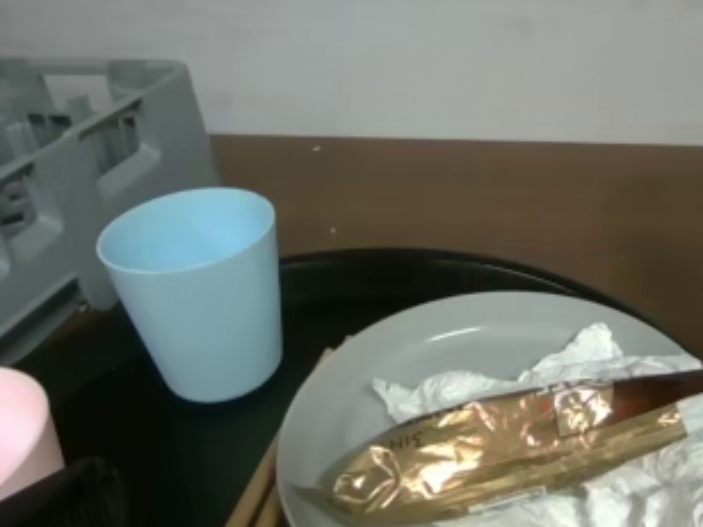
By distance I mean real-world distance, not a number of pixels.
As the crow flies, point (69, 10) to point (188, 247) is 396mm.
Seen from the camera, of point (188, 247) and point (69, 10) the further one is point (69, 10).
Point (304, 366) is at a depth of 389mm.
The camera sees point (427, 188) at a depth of 556mm.
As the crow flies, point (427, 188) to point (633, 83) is 186mm.
